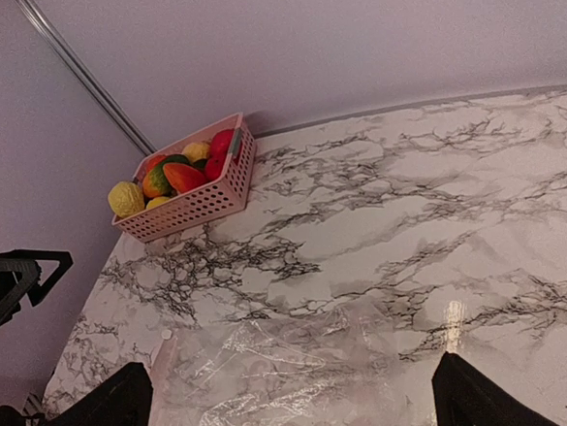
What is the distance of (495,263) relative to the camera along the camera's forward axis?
12.36 inches

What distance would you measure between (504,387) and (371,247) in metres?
0.23

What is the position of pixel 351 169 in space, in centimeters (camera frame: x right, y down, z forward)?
(10.7, -6.9, 51.7)

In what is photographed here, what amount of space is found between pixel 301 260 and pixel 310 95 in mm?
354

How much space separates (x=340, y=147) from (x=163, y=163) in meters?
0.34

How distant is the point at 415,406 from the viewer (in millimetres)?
266

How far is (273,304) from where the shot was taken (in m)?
0.43

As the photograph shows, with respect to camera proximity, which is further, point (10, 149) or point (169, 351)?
point (10, 149)

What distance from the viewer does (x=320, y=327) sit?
14.67 inches

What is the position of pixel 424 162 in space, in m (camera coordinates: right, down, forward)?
(0.205, -0.074, 0.455)

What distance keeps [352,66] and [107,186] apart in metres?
0.68

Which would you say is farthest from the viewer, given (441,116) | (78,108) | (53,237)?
(78,108)

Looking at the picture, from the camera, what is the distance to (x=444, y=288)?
0.33 m

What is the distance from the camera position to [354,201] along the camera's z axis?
472 millimetres

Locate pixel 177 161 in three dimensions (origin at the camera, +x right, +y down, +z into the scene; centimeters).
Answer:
(-20.2, -9.8, 61.3)

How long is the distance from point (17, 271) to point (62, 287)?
1.868ft

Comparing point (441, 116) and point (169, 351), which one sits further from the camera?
point (441, 116)

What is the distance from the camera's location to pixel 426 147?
0.47 meters

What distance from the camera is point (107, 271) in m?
0.68

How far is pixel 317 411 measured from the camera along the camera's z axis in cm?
30.7

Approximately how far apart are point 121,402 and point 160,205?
52.6cm

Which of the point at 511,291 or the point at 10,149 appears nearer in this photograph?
the point at 511,291

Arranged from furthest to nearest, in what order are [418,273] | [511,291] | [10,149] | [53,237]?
[53,237], [10,149], [418,273], [511,291]
